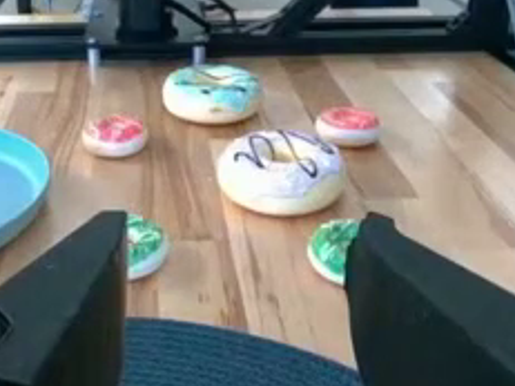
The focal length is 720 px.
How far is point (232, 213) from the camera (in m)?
0.47
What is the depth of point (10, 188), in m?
0.49
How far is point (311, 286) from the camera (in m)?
0.40
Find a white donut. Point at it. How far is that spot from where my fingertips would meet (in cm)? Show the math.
Where the fingertips would meet: pixel (250, 253), depth ≈ 11.0 cm
White donut: pixel (279, 168), depth ≈ 46.3 cm
Forward = object depth - fingertip depth = 46.3 - 11.0 = 35.3 cm
Right of the fingertips ≈ 5.2 cm
Down from the fingertips ≈ 0.8 cm
Total distance = sqrt(forward^2 + right^2 + down^2) = sqrt(35.3^2 + 5.2^2 + 0.8^2) = 35.7 cm
